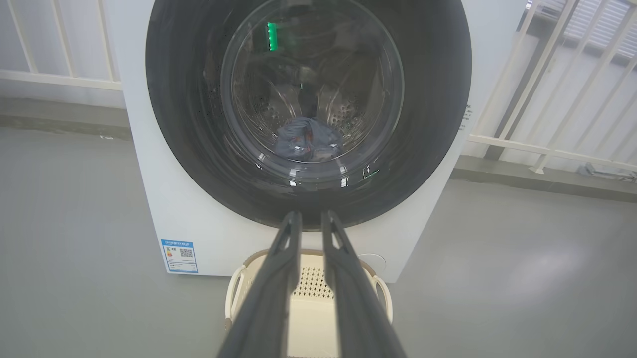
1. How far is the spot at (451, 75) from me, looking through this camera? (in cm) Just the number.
36.0
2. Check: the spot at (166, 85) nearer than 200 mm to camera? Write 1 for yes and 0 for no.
0
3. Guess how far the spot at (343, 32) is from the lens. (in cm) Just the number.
36.1
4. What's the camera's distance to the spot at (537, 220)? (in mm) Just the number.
1170
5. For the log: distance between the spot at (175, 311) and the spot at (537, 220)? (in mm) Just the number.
1550
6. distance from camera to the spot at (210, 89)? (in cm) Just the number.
37.7
